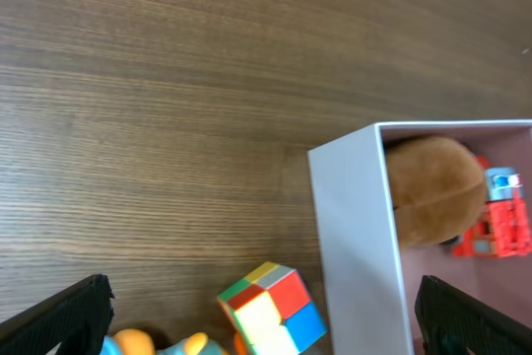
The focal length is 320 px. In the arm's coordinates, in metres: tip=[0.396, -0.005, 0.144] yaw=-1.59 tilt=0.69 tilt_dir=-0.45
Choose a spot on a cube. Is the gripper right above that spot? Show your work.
Cube: pixel (272, 306)
Spot straight below the gripper: (193, 252)
Gap right in the picture ~ 0.046 m
Gap up in the picture ~ -0.031 m
Picture right, in the arm's axes = (cos(yaw), sin(yaw)) = (cos(-1.59), sin(-1.59)) = (-0.019, -1.000)
Picture up, in the arm's axes = (-sin(yaw), cos(yaw)) = (1.000, -0.019)
Move = gap right * picture right + gap up * picture up = 0.046 * (-0.019, -1.000) + (-0.031) * (1.000, -0.019) = (-0.032, -0.045) m
Target = tip + move = (0.396, -0.005) + (-0.032, -0.045) = (0.364, -0.050) m
Distance to move = sqrt((-0.032)**2 + (-0.045)**2) = 0.055 m
Lined up (within 0.02 m)? 0.055 >= 0.02, so no
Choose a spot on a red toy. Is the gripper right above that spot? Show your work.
Red toy: pixel (500, 217)
Spot straight below the gripper: (193, 252)
Gap right in the picture ~ 0.245 m
Gap up in the picture ~ 0.031 m
Picture right, in the arm's axes = (cos(yaw), sin(yaw)) = (cos(-1.59), sin(-1.59)) = (-0.019, -1.000)
Picture up, in the arm's axes = (-sin(yaw), cos(yaw)) = (1.000, -0.019)
Move = gap right * picture right + gap up * picture up = 0.245 * (-0.019, -1.000) + 0.031 * (1.000, -0.019) = (0.026, -0.246) m
Target = tip + move = (0.396, -0.005) + (0.026, -0.246) = (0.422, -0.251) m
Distance to move = sqrt(0.026**2 + (-0.246)**2) = 0.247 m
Lined up (within 0.02 m)? 0.247 >= 0.02, so no
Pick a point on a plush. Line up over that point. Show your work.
Plush: pixel (432, 192)
Spot straight below the gripper: (193, 252)
Gap right in the picture ~ 0.160 m
Gap up in the picture ~ 0.046 m
Picture right, in the arm's axes = (cos(yaw), sin(yaw)) = (cos(-1.59), sin(-1.59)) = (-0.019, -1.000)
Picture up, in the arm's axes = (-sin(yaw), cos(yaw)) = (1.000, -0.019)
Move = gap right * picture right + gap up * picture up = 0.160 * (-0.019, -1.000) + 0.046 * (1.000, -0.019) = (0.043, -0.161) m
Target = tip + move = (0.396, -0.005) + (0.043, -0.161) = (0.439, -0.166) m
Distance to move = sqrt(0.043**2 + (-0.161)**2) = 0.167 m
Already lined up (within 0.02 m)? 0.167 >= 0.02, so no
